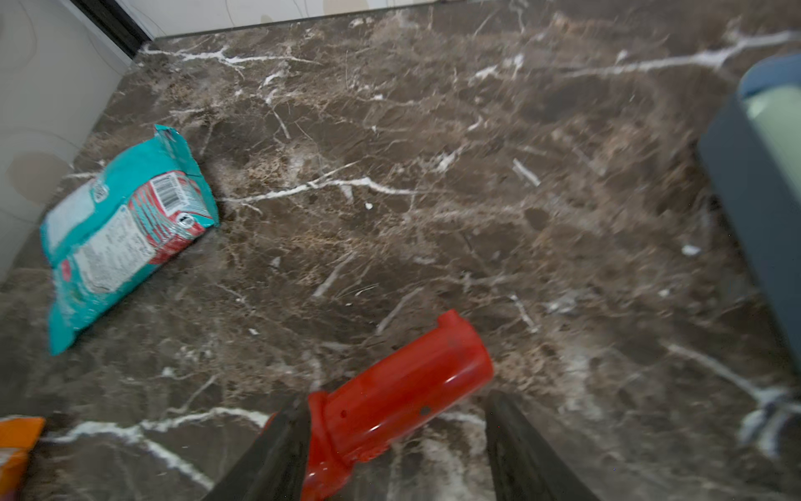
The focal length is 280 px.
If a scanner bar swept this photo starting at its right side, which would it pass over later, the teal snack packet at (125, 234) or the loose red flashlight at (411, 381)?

The teal snack packet.

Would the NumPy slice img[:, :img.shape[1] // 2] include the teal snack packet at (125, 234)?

Yes.

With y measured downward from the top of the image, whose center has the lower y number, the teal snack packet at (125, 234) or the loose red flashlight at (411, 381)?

The teal snack packet.

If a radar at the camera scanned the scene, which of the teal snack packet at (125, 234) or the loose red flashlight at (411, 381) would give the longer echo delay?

The teal snack packet.

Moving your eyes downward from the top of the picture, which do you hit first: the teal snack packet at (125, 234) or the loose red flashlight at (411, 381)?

The teal snack packet.

